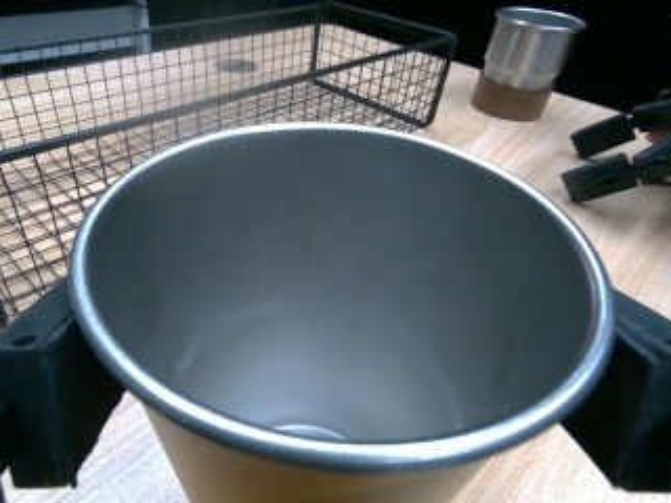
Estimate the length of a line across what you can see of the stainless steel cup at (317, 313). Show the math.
Real size ≈ 7.2 cm
Opposite edges: (76, 313), (611, 313)
Apparent size = 611 − 76 = 535 px
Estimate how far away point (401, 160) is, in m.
0.100
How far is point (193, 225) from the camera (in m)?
0.098
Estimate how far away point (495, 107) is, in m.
0.438
